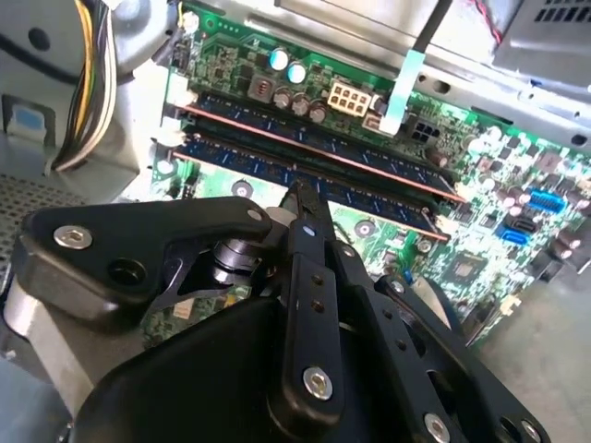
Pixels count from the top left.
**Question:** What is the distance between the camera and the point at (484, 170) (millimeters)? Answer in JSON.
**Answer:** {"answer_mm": 194}

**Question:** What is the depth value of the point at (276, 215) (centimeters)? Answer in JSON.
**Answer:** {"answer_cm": 12.9}

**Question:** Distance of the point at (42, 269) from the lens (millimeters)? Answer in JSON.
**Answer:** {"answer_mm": 63}

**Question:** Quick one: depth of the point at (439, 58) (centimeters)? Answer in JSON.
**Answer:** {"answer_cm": 18.2}

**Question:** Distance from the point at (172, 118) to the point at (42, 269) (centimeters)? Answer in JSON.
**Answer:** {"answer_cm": 13.1}

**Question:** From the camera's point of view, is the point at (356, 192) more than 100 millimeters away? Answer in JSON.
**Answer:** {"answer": true}

